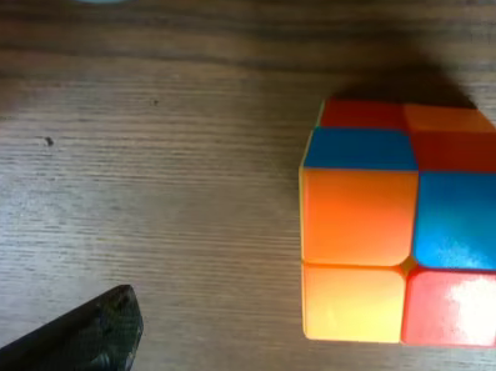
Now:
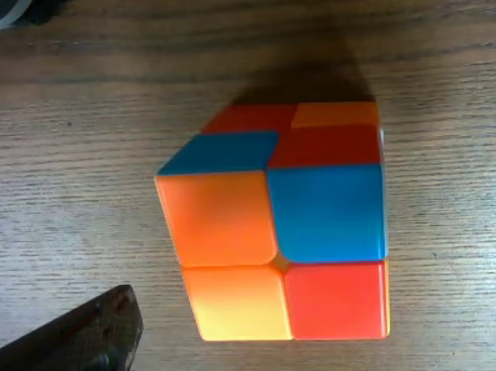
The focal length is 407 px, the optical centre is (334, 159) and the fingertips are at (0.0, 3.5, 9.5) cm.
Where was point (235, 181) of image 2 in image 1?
[387, 180]
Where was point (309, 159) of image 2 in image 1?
[457, 163]
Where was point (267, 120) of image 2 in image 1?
[384, 119]
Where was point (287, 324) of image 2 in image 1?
[399, 327]
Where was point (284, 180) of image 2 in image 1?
[436, 183]
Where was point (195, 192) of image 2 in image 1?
[343, 188]
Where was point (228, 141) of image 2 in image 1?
[357, 137]
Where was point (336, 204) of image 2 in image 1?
[482, 211]
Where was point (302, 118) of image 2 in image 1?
[417, 120]
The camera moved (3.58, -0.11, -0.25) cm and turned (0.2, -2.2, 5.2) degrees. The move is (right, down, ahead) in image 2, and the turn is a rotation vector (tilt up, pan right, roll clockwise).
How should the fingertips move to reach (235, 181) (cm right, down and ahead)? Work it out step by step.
Same point in image 1: (387, 180)
Lens distortion: small
With the camera's turn undone = (387, 180) rotated by (-0.2, 2.2, -5.2) degrees = (405, 176)
Shift in x = 405 - 235 = 170 px
Pixels from centre = 405 - 334 = 71 px
Depth = (focal length * move right - pixels from centre * move ahead) / shift = (407 * 3.58 - 71 * (-0.25)) / 170 = (1457.06 - (-17.75)) / 170 = 1474.81 / 170 = 8.7 cm
Right of the camera = (x - centre x) * depth / focal length = (235 - 334) * 8.7 / 407 = -2.1 cm
Down from the camera = (y - centre y) * depth / focal length = (181 - 159) * 8.7 / 407 = 0.5 cm
Offset = (right, down, depth) - fingertips = (-2.1, 0.5, 8.7) - (0.0, 3.5, 9.5) = (-2.1, -3.0, -0.8) cm
Between the fingers? no
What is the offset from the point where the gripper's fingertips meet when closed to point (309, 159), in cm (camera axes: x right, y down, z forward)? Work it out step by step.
Same point in image 1: (457, 163)
Lens distortion: small
With the camera's turn undone = (457, 163) rotated by (-0.2, 2.2, -5.2) degrees = (474, 152)
Shift in x = 474 - 309 = 165 px
Pixels from centre = 474 - 334 = 140 px
Depth = (focal length * move right - pixels from centre * move ahead) / shift = (407 * 3.58 - 140 * (-0.25)) / 165 = (1457.06 - (-35)) / 165 = 1492.06 / 165 = 9.0 cm
Right of the camera = (x - centre x) * depth / focal length = (309 - 334) * 9.0 / 407 = -0.6 cm
Down from the camera = (y - centre y) * depth / focal length = (159 - 159) * 9.0 / 407 = 0.0 cm
Offset = (right, down, depth) - fingertips = (-0.6, 0.0, 9.0) - (0.0, 3.5, 9.5) = (-0.6, -3.5, -0.5) cm
Between the fingers? no
